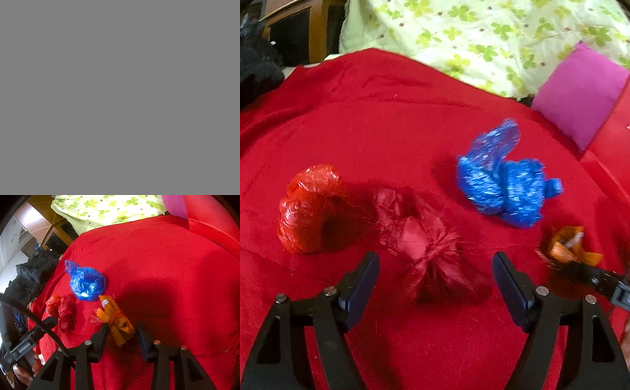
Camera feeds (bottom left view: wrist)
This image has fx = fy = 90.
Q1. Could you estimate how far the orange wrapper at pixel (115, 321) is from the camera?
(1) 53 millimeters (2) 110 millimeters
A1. 2

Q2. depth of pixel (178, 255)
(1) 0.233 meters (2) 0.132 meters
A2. 2

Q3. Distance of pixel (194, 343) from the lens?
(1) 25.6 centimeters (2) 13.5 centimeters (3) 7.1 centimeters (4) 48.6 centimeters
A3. 3

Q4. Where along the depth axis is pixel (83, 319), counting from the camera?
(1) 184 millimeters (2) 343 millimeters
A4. 1

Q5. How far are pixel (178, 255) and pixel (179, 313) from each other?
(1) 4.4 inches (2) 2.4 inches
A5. 1

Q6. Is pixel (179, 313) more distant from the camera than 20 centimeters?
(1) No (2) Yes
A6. 1

